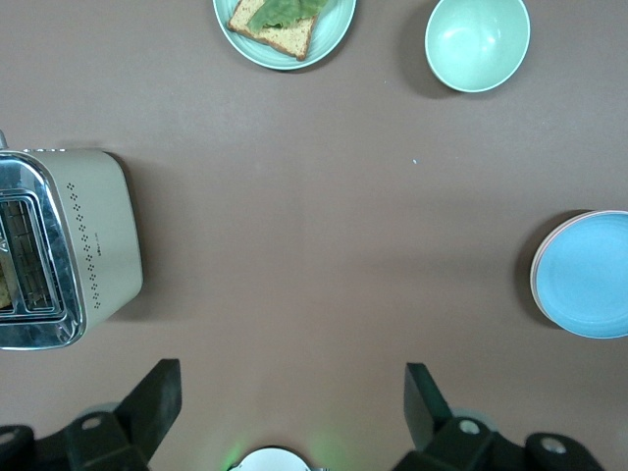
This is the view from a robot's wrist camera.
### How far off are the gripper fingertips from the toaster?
Approximately 412 millimeters.

